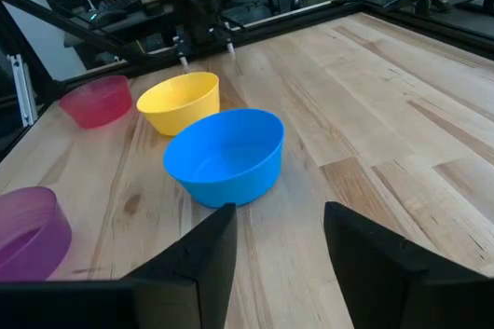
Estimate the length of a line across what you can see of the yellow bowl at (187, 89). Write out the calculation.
Real span ≈ 10.7 cm
Opposite edges: (147, 119), (218, 81)
Apparent span = √((218 - 147)² + (119 - 81)²) = 81 px
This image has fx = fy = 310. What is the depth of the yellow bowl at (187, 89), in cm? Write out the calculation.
Depth = focal length · real span / apparent span = 310 · 10.7 / 81 = 41.0 cm
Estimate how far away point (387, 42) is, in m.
0.516
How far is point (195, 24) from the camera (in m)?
0.650
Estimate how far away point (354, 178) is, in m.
0.282
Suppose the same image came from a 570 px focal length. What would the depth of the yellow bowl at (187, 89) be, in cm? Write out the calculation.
Depth = focal length · real span / apparent span = 570 · 10.7 / 81 = 75.3 cm
